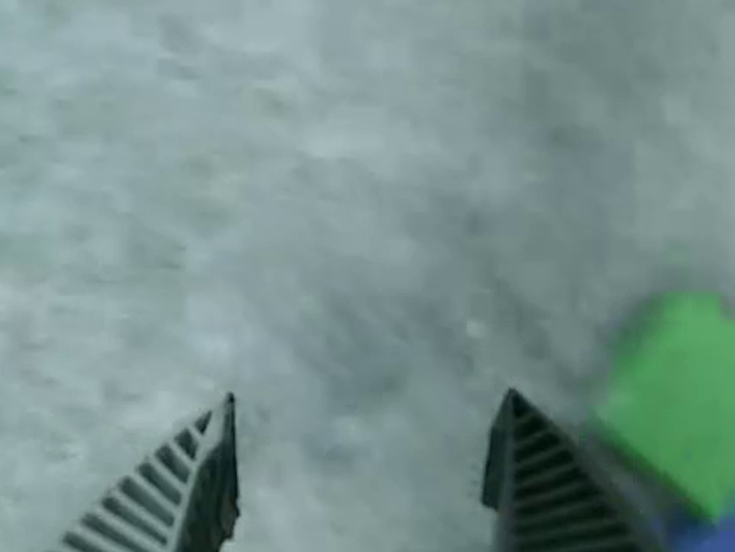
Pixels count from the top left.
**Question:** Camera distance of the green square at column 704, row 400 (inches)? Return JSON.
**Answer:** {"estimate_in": 6.4}

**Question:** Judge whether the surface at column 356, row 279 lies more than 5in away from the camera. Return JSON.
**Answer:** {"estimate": true}

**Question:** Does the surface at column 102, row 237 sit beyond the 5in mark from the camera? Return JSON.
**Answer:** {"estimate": true}

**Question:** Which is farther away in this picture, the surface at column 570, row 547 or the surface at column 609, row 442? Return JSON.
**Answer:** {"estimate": "surface at column 609, row 442"}

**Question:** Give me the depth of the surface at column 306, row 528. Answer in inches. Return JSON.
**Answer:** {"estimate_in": 6.4}

